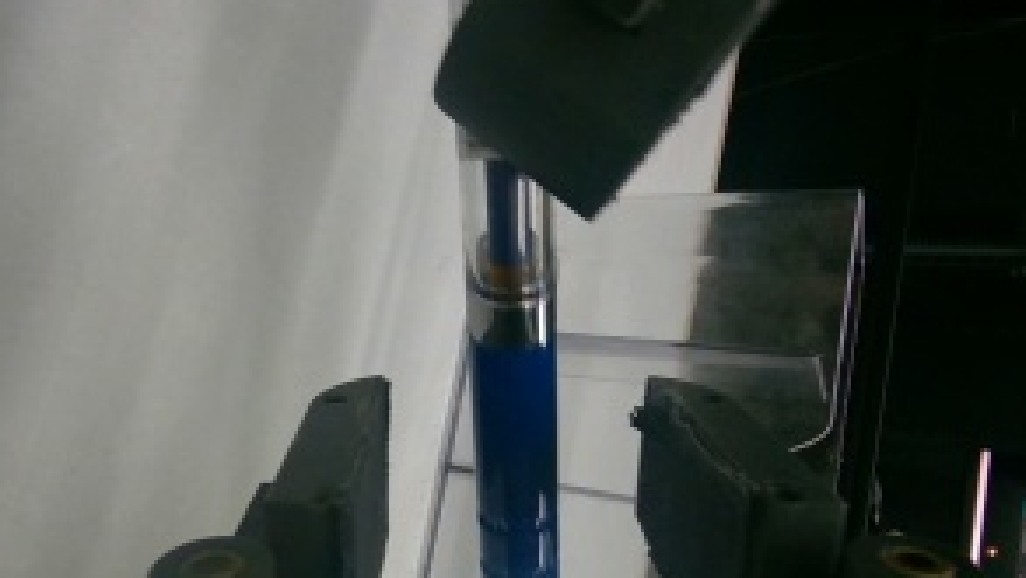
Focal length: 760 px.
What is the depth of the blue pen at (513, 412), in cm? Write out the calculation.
True size ≈ 1.1 cm
Edges: (474, 414), (555, 411)
Size in the image = √((555 − 474)² + (414 − 411)²) = 81 px
Depth = focal length × true size ÷ size in the image = 760 × 1.1 ÷ 81 = 10.3 cm
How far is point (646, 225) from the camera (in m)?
0.207
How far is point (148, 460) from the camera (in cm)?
13.6
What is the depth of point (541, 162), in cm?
8.0
